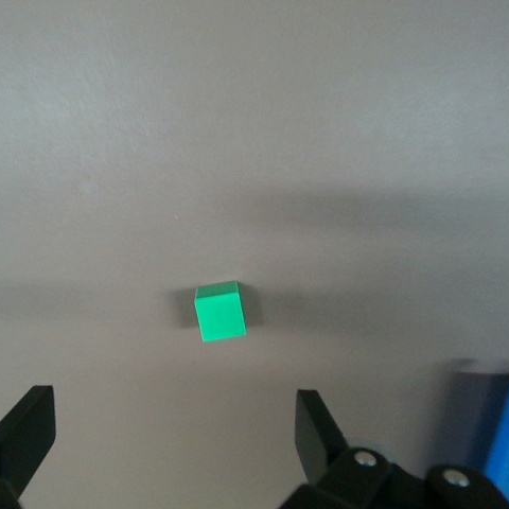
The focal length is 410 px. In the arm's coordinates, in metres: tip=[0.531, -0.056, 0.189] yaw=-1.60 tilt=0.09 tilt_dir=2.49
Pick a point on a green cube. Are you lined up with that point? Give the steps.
Green cube: at (217, 301)
Going straight down, the gripper lands at: (198, 309)
Gap right in the image ≈ 0.015 m
Gap up in the image ≈ 0.005 m
Image right, in the arm's axes = (cos(yaw), sin(yaw)) = (cos(-1.60), sin(-1.60)) = (-0.029, -1.000)
Image up, in the arm's axes = (-sin(yaw), cos(yaw)) = (1.000, -0.029)
Move = gap right × image right + gap up × image up = 0.015 × (-0.029, -1.000) + 0.005 × (1.000, -0.029) = (0.005, -0.015) m
New position = tip + move = (0.531, -0.056) + (0.005, -0.015) = (0.536, -0.071) m
Length of the move = √(0.005² + (-0.015)²) = 0.016 m
Lined up (within 0.02 m)? 0.016 < 0.02, so yes
